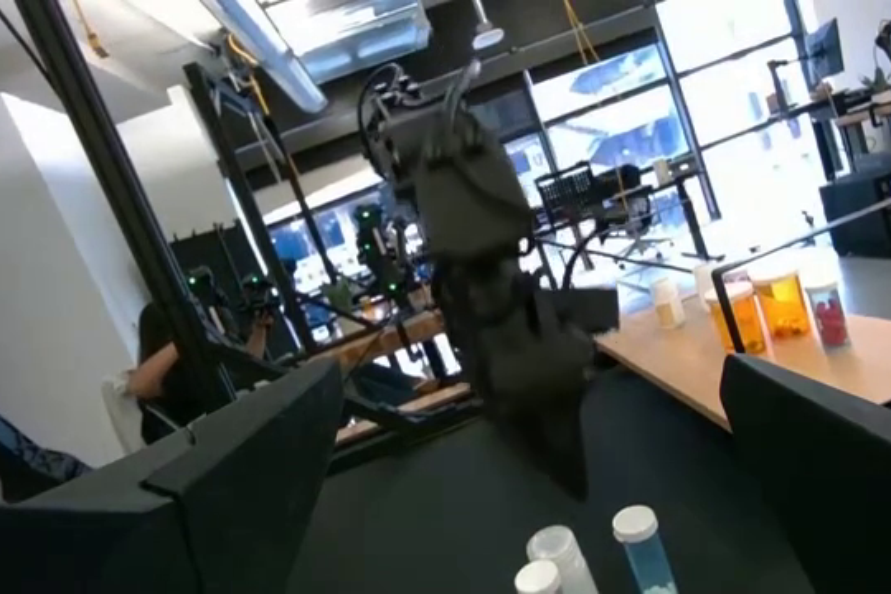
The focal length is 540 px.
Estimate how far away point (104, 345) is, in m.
3.196
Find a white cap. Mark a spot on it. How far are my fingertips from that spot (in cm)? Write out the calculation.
Where the fingertips would meet: at (546, 388), depth ≈ 10.9 cm
White cap: at (634, 520), depth ≈ 32.8 cm
Ahead = object depth − fingertip depth = 32.8 − 10.9 = 21.9 cm
Right of the fingertips ≈ 7.5 cm
Down from the fingertips ≈ 11.8 cm
Straight-line distance = √(ahead² + right² + down²) = √(21.9² + 7.5² + 11.8²) = 26.0 cm
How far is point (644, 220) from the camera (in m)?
4.017
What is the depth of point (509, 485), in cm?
57.0
